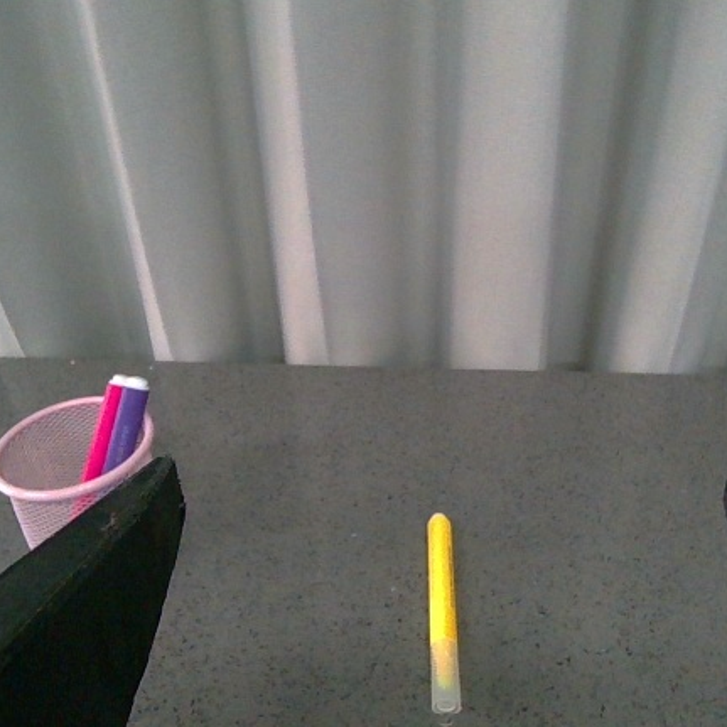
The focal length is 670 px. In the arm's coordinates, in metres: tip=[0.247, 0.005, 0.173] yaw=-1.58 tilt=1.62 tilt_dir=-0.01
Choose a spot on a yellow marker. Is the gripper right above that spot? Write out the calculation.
Yellow marker: pixel (441, 609)
Where the gripper would land: below the picture
Error right in the picture ≈ 0.012 m
Error up in the picture ≈ 0.196 m
Picture right, in the arm's axes = (cos(yaw), sin(yaw)) = (cos(-1.58), sin(-1.58)) = (-0.009, -1.000)
Picture up, in the arm's axes = (-sin(yaw), cos(yaw)) = (1.000, -0.009)
Move = error right × picture right + error up × picture up = 0.012 × (-0.009, -1.000) + 0.196 × (1.000, -0.009) = (0.196, -0.014) m
New position = tip + move = (0.247, 0.005) + (0.196, -0.014) = (0.443, -0.009) m
Distance to move = √(0.196² + (-0.014)²) = 0.196 m
Lined up (within 0.02 m)? 0.196 ≥ 0.02, so no
